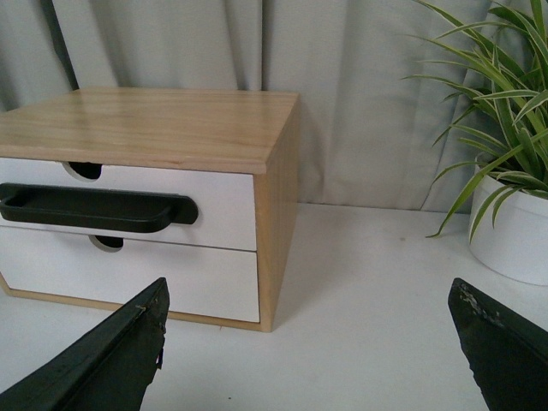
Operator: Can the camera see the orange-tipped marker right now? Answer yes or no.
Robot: no
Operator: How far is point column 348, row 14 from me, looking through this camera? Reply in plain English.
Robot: The depth is 44.8 centimetres.
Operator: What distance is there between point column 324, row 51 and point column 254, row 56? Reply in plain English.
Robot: That's roughly 9.9 centimetres.
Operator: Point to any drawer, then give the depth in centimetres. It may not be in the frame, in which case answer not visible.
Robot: column 227, row 201, 29.4 centimetres
